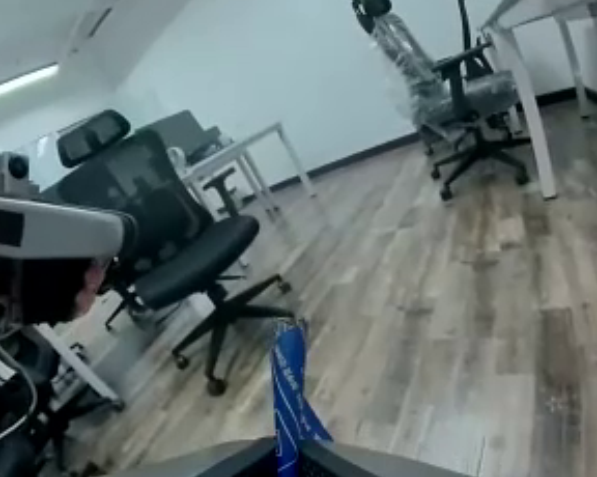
**Question:** Estimate the distance from the camera to point (496, 110). Give it in feet. Just the number.
**Answer:** 4.3

**Question:** Estimate the depth separation of point (392, 169) relative to point (187, 268). Give it in feet. Just the number.
**Answer:** 5.1

**Question:** Quick one: depth of point (314, 137), in feet? Just the number.
**Answer:** 11.0

**Question:** Estimate the distance from the camera to point (231, 117). Give it in feet. Just the number.
**Answer:** 11.9

**Question:** From where the camera is, is point (260, 77) the more distant one compared to point (160, 83)?
**Answer:** no

**Question:** Between point (231, 117) and point (160, 83), how far is it, in feet? Just the number.
**Answer:** 3.9

**Question:** If you measured straight from point (187, 268) to point (260, 77) with a ruler, what would you get, in feet? Just the number.
**Answer:** 9.5

